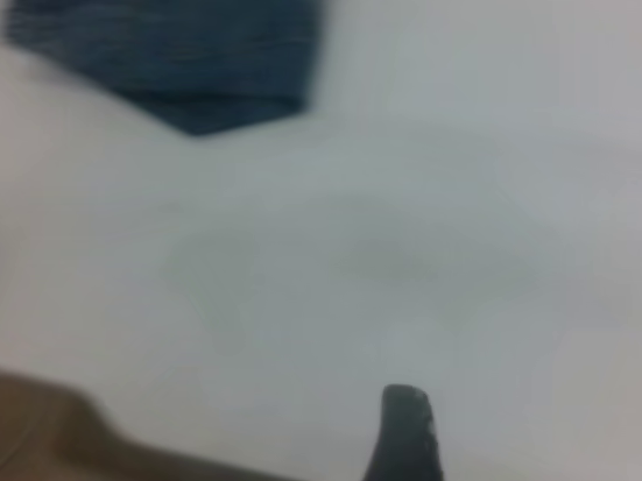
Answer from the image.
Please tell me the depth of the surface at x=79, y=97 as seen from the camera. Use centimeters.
roughly 61.0 centimeters
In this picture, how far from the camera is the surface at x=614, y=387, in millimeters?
roughly 471 millimeters
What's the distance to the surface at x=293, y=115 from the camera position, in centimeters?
roughly 58.6 centimeters
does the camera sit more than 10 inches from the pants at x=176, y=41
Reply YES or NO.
YES
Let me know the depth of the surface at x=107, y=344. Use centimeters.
roughly 52.5 centimeters
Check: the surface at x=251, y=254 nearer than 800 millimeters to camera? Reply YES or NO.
YES
